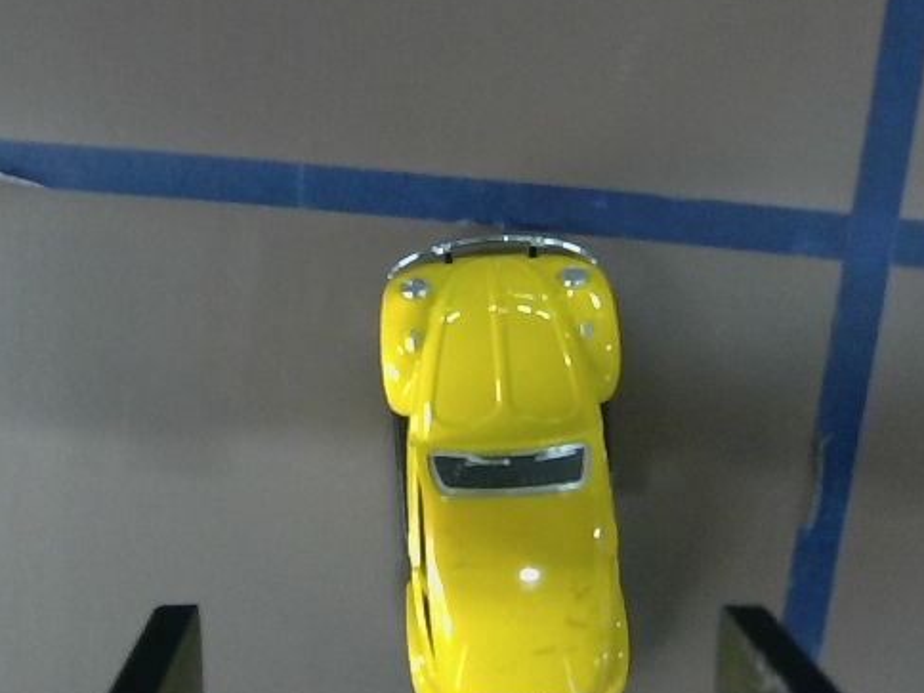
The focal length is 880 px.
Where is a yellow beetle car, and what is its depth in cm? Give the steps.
Position in the image: (501, 346)
Edges: (405, 498), (609, 493)
Size in pixels = sqrt((609 - 405)**2 + (498 - 493)**2) = 204 px
Physical size ~ 3.9 cm
Distance from the camera = focal length * physical size / size in pixels = 880 * 3.9 / 204 = 16.8 cm
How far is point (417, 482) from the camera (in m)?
0.169
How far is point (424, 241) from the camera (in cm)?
19.1
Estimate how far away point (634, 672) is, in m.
0.203
